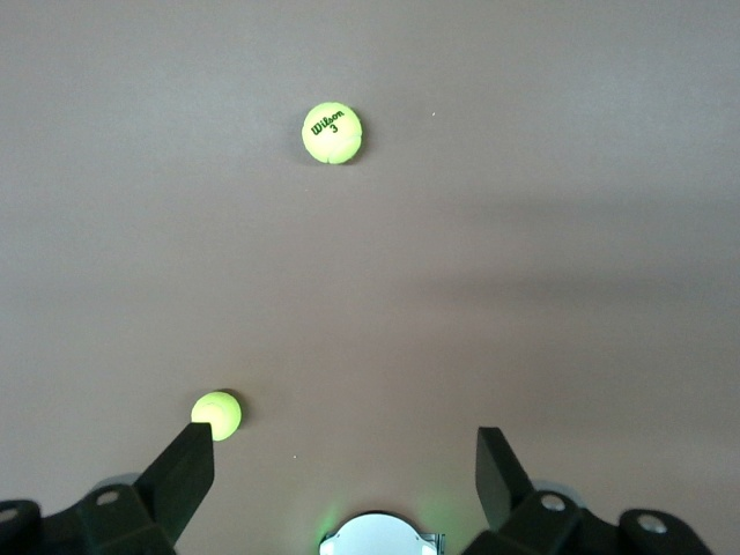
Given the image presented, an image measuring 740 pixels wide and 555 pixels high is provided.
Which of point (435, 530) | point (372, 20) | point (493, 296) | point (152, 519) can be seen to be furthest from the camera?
point (435, 530)

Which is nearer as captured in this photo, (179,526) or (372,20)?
(179,526)

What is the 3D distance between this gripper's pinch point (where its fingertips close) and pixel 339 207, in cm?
44.4

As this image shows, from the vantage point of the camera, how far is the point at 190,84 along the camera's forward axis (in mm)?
544

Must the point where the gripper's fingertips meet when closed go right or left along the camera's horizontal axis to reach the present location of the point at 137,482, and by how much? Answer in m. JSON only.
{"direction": "left", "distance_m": 0.052}

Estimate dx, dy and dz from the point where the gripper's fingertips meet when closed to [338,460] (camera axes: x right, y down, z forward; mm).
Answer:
(-44, 210, 519)

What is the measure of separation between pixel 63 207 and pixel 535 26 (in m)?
0.637

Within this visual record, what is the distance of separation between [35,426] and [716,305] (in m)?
1.004

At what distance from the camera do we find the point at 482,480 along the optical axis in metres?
0.141

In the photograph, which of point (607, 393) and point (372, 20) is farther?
point (607, 393)

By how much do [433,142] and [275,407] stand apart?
0.432 meters

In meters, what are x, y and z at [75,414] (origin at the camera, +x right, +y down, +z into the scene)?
(-0.456, 0.202, 0.680)

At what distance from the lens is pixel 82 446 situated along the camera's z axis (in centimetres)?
69.5

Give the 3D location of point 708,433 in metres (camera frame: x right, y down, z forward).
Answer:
(0.486, 0.219, 0.645)

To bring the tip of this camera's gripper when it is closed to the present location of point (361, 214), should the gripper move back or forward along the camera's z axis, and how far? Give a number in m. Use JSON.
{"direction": "forward", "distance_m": 0.414}

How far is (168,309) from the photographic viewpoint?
2.054ft

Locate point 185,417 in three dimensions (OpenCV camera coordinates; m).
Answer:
(-0.284, 0.205, 0.673)

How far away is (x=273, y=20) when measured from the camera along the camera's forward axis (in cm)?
52.1

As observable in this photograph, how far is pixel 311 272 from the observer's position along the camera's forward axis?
60.2 centimetres

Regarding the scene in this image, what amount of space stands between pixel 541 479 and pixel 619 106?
531mm

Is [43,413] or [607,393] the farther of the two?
[43,413]

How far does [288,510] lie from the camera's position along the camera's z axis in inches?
28.04

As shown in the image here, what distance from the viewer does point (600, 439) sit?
655mm

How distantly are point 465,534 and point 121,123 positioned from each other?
777 mm

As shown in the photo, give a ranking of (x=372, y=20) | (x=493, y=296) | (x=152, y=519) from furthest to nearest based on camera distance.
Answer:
(x=493, y=296), (x=372, y=20), (x=152, y=519)

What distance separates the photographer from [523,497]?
0.375 feet

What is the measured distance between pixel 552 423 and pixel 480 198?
347 millimetres
